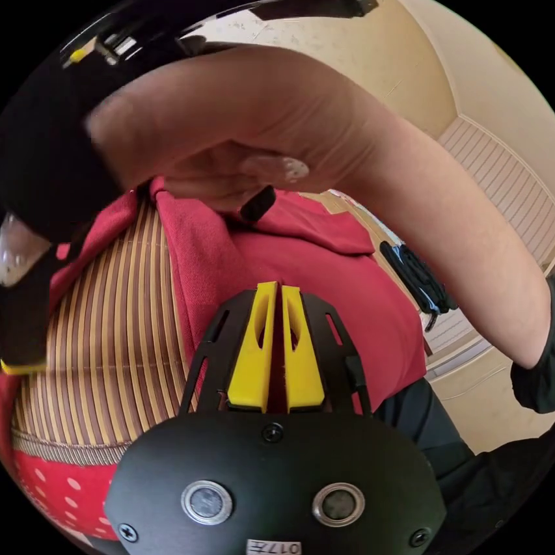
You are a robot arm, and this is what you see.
Prompt: Please compute the straight-line distance between pixel <400, 417> and pixel <123, 261>.
a) 39.7 cm
b) 56.7 cm
Response: b

Prompt: What's the camera's distance to pixel <321, 376>?
a) 6.7 cm
b) 9.5 cm
Response: a

Prompt: camera distance: pixel <400, 417> less than pixel <124, 260>?
a) Yes
b) No
Response: b

Prompt: Give the depth of pixel <123, 261> relative to the camera.
a) 6.6 cm
b) 12.8 cm
c) 3.4 cm
Response: b

Prompt: what's the real distance pixel <429, 287> to pixel <172, 390>
a) 85.8 cm
b) 136.3 cm
c) 216.6 cm
d) 54.0 cm
Response: a

Prompt: How far off is pixel <429, 287> from whoever took this picture?
a) 59.9 cm
b) 98.9 cm
c) 163.4 cm
d) 36.2 cm
Response: a

Prompt: If you stretched a string from pixel <321, 376> straight to pixel <216, 356>, how long would it be?
a) 4.6 cm
b) 6.8 cm
Response: a

